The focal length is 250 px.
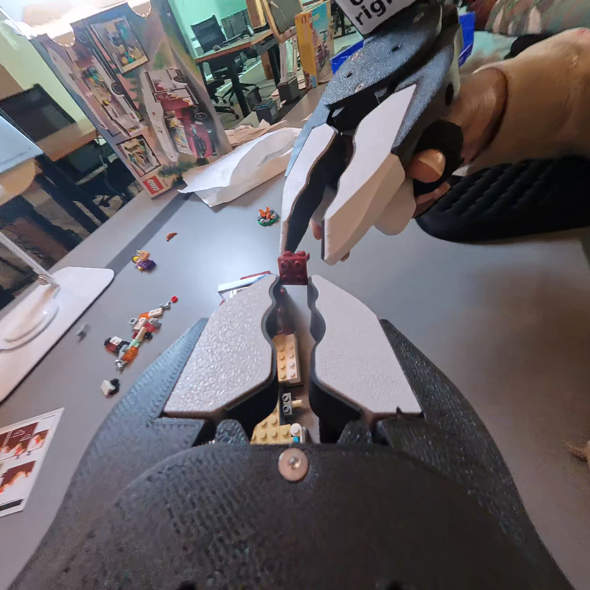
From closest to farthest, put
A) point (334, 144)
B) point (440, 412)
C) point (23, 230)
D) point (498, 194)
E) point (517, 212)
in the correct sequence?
1. point (440, 412)
2. point (334, 144)
3. point (517, 212)
4. point (498, 194)
5. point (23, 230)

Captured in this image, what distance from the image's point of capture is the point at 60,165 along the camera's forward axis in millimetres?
1344

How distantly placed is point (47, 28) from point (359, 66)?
52.9 cm

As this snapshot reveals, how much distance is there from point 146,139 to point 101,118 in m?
0.07

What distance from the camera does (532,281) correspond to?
0.21 m

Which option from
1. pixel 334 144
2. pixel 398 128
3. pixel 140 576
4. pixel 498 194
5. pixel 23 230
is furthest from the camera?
pixel 23 230

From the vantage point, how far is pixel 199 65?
9.137 feet

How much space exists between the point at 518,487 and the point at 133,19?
731mm

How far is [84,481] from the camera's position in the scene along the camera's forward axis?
0.05 m

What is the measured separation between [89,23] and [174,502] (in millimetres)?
640

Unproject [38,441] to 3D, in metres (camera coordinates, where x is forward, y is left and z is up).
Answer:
(0.243, 0.252, -0.144)

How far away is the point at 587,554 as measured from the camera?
12.1 centimetres

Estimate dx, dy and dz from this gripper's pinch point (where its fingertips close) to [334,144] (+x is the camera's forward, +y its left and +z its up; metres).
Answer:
(0.005, -0.024, 0.081)

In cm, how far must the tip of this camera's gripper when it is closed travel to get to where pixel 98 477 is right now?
11.2

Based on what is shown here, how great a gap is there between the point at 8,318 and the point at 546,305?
0.67 metres

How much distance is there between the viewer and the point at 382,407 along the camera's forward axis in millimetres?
65

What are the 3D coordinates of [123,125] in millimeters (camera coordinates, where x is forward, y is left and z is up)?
(466, 322, 319)

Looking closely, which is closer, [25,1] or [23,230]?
[25,1]

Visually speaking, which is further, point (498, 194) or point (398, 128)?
point (498, 194)

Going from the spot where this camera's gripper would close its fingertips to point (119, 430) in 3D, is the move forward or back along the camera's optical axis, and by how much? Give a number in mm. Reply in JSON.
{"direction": "back", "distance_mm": 85}

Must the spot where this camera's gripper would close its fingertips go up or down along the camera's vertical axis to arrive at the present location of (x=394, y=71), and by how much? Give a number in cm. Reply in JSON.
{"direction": "up", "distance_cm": 10.6}

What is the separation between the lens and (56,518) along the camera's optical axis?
46 mm

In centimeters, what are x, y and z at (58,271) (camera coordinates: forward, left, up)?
(44.7, 42.7, 4.2)

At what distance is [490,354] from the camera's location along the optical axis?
0.613ft

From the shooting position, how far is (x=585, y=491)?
133 mm
